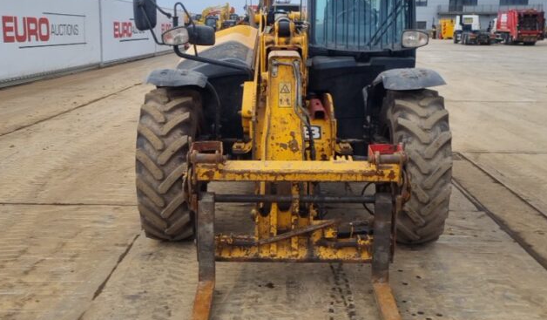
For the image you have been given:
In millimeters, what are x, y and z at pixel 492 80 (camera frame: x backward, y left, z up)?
(-19519, -6920, 2505)

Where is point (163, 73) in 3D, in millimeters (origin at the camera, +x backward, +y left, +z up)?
(-4841, 865, 677)

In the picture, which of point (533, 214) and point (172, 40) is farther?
point (533, 214)

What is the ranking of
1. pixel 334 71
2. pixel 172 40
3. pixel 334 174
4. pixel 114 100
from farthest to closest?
pixel 114 100
pixel 334 71
pixel 172 40
pixel 334 174

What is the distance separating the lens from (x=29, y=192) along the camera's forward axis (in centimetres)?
639

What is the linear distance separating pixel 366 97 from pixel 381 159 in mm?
1866

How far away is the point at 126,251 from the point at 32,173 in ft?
9.85

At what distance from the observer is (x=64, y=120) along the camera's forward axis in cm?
1111

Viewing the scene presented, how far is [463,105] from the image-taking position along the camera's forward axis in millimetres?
13749

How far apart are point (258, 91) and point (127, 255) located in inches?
62.3

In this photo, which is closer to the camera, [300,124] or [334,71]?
[300,124]

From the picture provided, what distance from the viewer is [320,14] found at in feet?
18.2

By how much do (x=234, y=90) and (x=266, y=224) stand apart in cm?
221

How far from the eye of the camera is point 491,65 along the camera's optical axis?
2599cm

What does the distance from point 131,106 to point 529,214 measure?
9.24 m

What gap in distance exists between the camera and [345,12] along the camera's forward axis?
557 cm

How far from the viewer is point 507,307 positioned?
3.93 m

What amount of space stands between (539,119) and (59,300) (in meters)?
10.3

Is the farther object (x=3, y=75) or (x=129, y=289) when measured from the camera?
(x=3, y=75)

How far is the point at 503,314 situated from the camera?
383 centimetres

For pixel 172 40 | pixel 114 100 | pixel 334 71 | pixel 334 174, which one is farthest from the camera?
pixel 114 100

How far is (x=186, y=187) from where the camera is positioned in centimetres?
373

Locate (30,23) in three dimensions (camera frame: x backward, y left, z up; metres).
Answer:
(-17.41, 6.87, 3.85)
